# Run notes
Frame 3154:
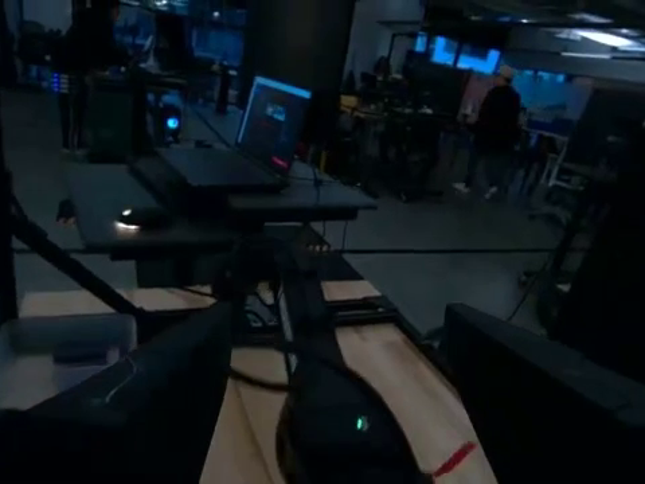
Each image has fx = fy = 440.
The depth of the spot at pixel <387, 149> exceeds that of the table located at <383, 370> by 442.3 cm.
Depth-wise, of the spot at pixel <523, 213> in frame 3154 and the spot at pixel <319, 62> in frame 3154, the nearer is the spot at pixel <319, 62> in frame 3154.
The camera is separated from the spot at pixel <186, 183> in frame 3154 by 107.7 cm.
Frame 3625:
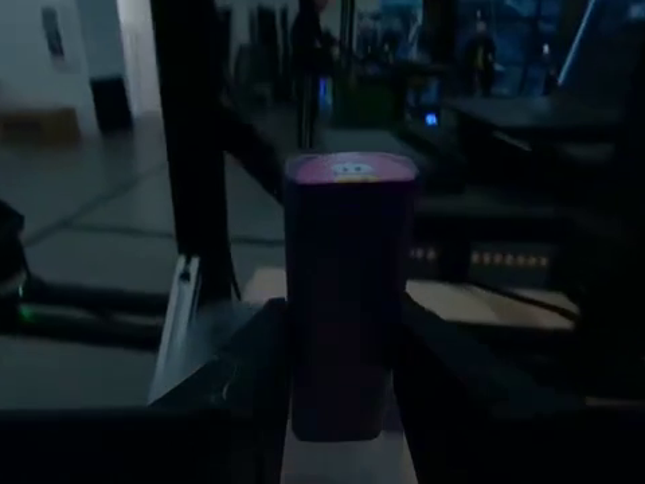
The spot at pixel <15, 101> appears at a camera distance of 442.0 cm.
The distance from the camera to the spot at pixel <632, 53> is 77.0 cm.
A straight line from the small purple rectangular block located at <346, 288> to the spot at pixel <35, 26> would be 551.2 cm long.
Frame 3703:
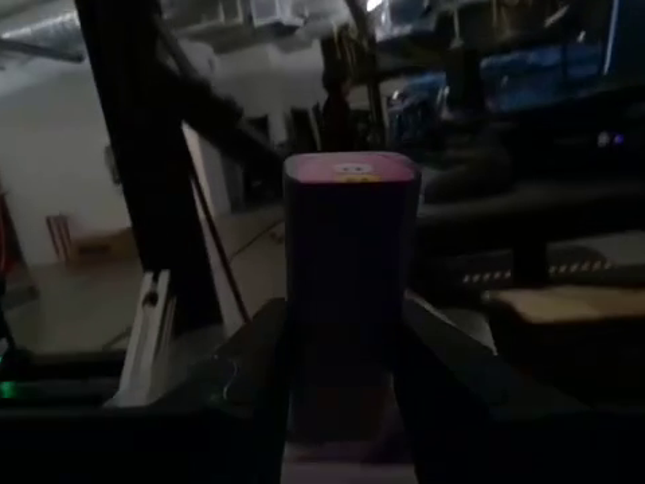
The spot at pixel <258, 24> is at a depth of 475.4 cm.
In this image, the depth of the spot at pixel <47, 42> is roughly 401.1 cm.
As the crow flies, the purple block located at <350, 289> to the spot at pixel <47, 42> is 510.1 cm.
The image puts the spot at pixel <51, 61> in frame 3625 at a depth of 438.3 cm.
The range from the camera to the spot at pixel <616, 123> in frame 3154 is 288.9 cm.
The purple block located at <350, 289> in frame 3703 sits 9.0 cm from the camera.
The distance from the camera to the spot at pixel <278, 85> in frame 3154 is 124.7 cm.
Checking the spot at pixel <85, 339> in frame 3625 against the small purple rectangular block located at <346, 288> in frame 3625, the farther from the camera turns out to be the spot at pixel <85, 339> in frame 3625.
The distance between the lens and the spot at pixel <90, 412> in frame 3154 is 5.6 cm.
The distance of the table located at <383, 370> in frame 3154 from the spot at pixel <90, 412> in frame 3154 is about 80.0 cm.
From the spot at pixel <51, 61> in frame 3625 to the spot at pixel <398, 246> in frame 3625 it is 548.7 cm.
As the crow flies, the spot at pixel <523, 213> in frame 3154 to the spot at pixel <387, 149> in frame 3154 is 176.2 cm.
